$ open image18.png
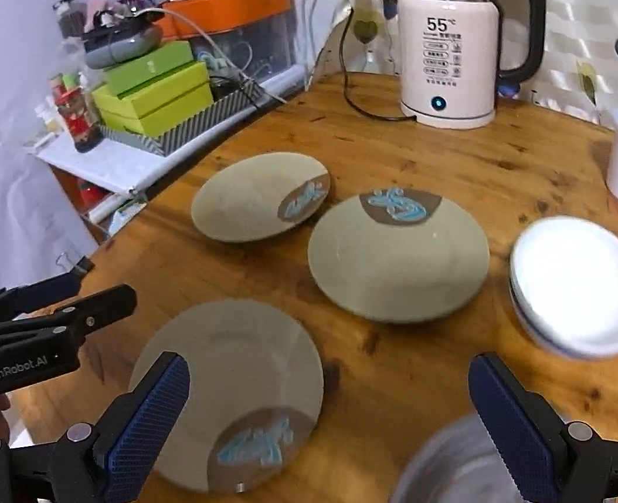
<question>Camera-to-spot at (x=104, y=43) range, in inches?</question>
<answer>18.5 in</answer>
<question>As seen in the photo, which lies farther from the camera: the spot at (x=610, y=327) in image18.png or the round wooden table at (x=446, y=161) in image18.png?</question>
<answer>the round wooden table at (x=446, y=161) in image18.png</answer>
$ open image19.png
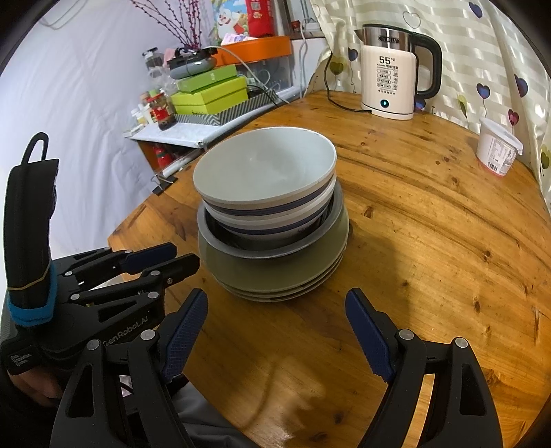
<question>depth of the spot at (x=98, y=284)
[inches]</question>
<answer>5.0 in</answer>
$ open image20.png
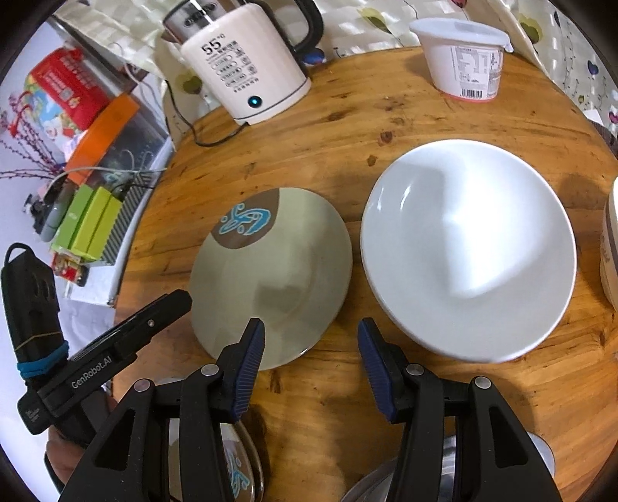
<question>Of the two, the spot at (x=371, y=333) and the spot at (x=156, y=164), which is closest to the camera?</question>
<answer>the spot at (x=371, y=333)</answer>
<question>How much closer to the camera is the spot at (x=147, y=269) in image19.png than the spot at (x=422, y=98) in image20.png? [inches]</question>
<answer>2.8 in</answer>
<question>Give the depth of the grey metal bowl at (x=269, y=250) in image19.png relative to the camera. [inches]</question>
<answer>5.7 in</answer>
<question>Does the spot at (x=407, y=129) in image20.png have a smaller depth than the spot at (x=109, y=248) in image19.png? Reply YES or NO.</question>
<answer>NO</answer>
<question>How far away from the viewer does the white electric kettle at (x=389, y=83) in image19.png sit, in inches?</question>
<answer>12.9 in</answer>
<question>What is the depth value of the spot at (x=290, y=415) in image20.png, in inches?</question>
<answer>5.6 in</answer>
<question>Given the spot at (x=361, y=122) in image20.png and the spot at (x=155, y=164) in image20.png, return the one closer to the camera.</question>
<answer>the spot at (x=361, y=122) in image20.png</answer>
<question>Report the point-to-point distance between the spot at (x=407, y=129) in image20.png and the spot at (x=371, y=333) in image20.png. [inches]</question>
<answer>7.9 in</answer>
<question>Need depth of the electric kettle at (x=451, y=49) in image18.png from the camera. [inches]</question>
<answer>14.5 in</answer>
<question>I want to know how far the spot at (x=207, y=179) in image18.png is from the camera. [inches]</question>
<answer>17.5 in</answer>
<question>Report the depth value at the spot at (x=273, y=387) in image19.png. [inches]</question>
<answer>5.4 in</answer>
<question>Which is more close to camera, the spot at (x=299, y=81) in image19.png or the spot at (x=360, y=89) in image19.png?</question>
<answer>the spot at (x=360, y=89) in image19.png</answer>
